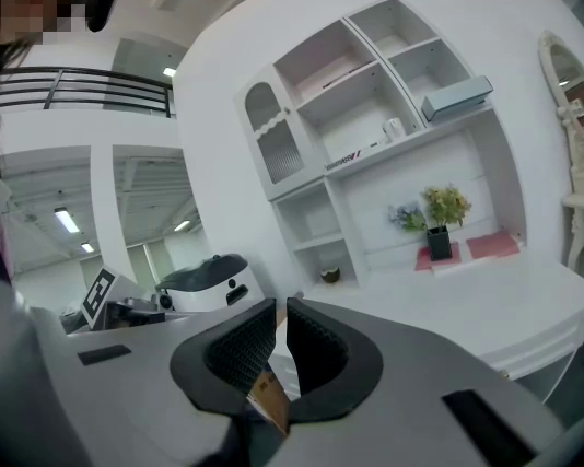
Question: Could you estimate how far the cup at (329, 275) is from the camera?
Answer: ~0.83 m

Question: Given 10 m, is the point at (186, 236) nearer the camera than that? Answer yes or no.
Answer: Yes

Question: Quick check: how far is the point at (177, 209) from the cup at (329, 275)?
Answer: ~4.84 m

